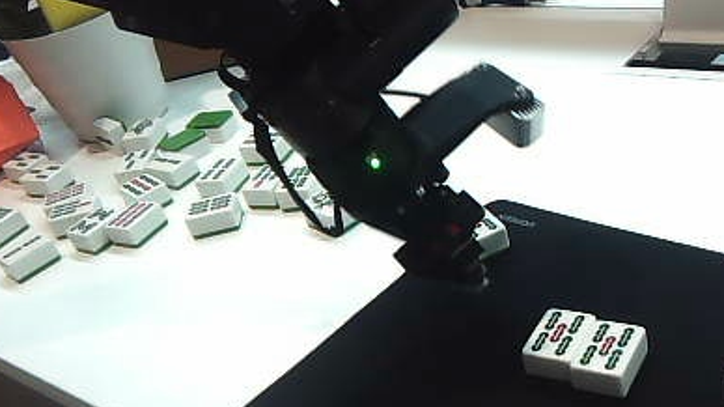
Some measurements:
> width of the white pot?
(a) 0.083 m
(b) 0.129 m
b
